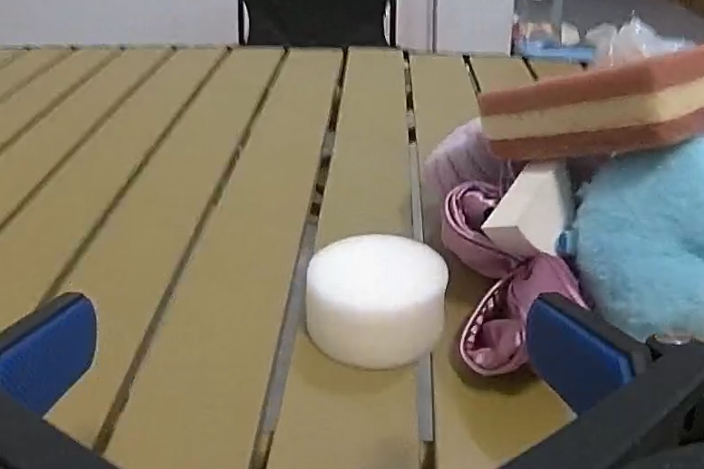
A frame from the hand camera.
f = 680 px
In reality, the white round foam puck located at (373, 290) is 58 millimeters wide.
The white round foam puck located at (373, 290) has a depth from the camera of 270 millimeters.
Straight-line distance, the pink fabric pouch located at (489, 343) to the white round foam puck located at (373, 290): 52 millimeters.
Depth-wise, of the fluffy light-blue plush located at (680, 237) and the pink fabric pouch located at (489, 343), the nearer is the fluffy light-blue plush.
